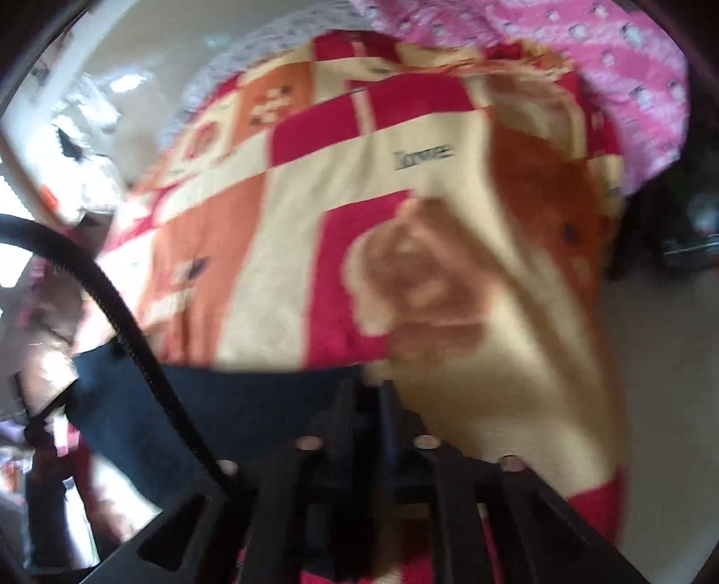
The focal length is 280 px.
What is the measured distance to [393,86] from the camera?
24.7cm

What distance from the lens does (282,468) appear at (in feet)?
0.21

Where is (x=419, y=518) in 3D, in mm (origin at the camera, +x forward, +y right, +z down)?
(105, 28, 96)

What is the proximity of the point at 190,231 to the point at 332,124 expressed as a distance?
23.7 cm

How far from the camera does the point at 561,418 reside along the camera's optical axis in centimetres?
9.9

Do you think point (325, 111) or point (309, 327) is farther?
point (325, 111)

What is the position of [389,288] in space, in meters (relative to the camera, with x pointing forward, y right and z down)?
(0.177, 0.018, -0.019)

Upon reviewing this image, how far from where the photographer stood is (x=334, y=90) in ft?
1.78

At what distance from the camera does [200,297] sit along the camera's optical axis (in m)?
0.25

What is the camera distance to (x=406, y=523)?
0.10 meters

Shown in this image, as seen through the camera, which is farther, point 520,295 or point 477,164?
point 477,164

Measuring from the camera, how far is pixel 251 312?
0.21m

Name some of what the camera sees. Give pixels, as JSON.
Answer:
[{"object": "dark pants", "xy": [188, 404]}, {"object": "black ribbed cable", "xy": [125, 324]}]

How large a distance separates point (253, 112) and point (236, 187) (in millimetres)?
495

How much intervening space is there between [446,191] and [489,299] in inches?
4.62

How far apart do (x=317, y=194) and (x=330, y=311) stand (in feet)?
0.49

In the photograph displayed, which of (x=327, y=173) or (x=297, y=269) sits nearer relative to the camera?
(x=297, y=269)

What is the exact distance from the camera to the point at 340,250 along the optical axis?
213 mm
